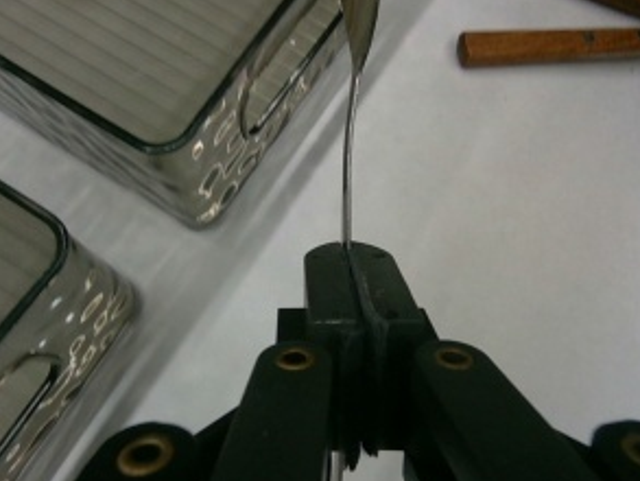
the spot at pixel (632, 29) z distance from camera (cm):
23.7
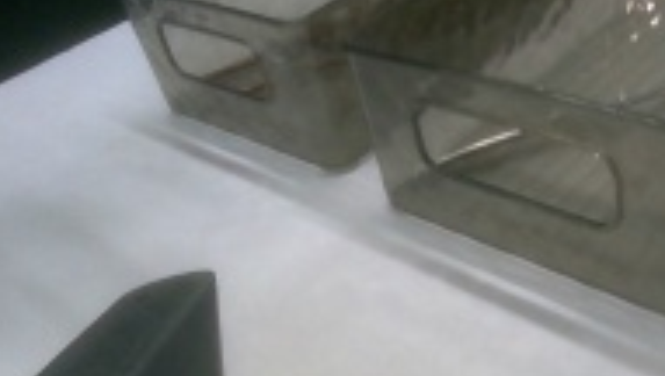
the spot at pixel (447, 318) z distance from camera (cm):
26.7
